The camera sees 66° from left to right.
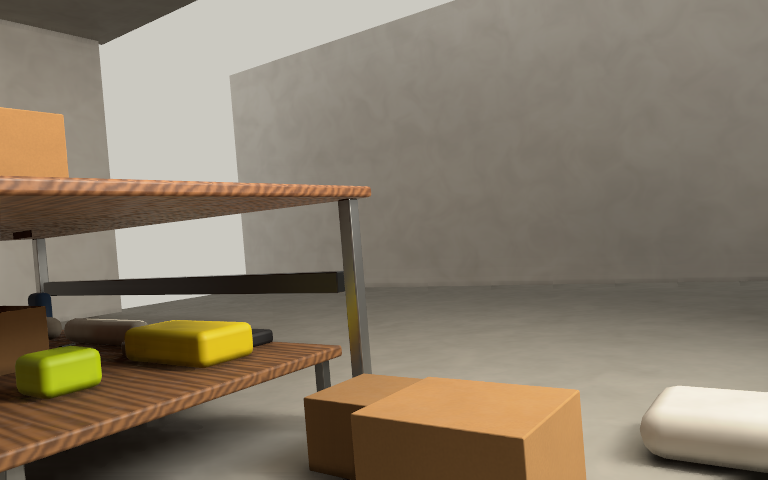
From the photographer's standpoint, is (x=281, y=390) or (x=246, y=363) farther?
(x=281, y=390)

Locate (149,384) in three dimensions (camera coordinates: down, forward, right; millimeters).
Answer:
(423, 1725, -687)

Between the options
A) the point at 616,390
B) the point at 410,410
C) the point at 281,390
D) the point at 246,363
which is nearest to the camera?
the point at 410,410

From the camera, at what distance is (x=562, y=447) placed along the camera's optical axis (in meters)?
1.274

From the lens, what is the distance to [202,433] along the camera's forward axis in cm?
218.4

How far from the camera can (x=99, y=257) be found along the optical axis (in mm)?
6892

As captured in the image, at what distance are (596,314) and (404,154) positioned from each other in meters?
3.666

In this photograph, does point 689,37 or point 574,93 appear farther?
point 574,93

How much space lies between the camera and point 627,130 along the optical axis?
5.692m

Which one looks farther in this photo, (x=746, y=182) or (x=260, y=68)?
(x=260, y=68)

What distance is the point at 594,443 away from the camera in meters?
1.781

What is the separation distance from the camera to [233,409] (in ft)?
8.101

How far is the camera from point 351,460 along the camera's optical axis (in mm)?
1651

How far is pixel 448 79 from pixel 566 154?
1.660 m

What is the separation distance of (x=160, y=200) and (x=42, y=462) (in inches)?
44.72

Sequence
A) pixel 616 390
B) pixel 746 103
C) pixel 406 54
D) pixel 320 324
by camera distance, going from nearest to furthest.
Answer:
pixel 616 390 < pixel 320 324 < pixel 746 103 < pixel 406 54

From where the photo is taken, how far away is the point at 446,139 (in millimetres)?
6835

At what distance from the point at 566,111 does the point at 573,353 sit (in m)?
3.690

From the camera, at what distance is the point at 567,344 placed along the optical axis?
10.515 feet

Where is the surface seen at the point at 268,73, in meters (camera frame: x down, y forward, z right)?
(-2.385, 8.431, -1.654)

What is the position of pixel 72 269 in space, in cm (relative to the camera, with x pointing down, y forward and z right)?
(33.2, 663.0, -350.8)

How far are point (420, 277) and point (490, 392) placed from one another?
5.724 metres

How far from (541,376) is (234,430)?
51.88 inches
